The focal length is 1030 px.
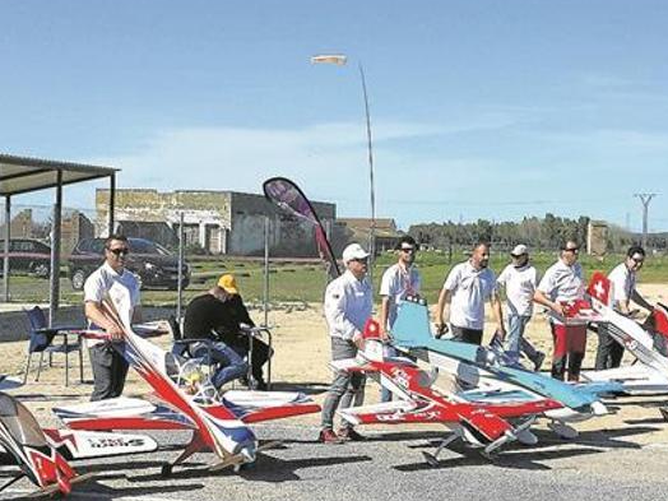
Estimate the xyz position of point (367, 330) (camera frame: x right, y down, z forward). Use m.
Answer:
(0.30, 0.72, 9.23)

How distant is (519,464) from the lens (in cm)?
852

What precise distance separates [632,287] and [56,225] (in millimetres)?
10897

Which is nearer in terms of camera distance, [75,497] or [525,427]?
[75,497]

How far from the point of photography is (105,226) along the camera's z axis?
32.8 meters

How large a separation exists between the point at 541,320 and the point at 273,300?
782cm

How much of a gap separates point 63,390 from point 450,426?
5849 mm

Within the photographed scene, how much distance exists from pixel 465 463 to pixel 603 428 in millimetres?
2262

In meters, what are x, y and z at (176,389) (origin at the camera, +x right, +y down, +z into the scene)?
(-1.22, 1.08, 8.07)

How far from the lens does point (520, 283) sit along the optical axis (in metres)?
11.9

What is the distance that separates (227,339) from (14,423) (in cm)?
444

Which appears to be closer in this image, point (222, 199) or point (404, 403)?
point (404, 403)

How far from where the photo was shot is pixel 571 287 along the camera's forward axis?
1196cm

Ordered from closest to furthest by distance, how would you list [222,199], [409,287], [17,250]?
[409,287]
[17,250]
[222,199]

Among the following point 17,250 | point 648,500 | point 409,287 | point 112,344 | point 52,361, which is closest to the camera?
point 648,500

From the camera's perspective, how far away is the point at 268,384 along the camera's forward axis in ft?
42.2

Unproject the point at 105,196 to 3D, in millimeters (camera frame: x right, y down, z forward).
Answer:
(-13340, -3132, 60715)

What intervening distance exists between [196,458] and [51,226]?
13.5 meters

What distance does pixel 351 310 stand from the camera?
9.50m

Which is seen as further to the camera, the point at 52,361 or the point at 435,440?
the point at 52,361

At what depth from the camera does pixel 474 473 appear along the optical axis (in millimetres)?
8194

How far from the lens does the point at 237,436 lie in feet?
25.8

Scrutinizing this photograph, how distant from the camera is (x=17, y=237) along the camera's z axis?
88.3 ft
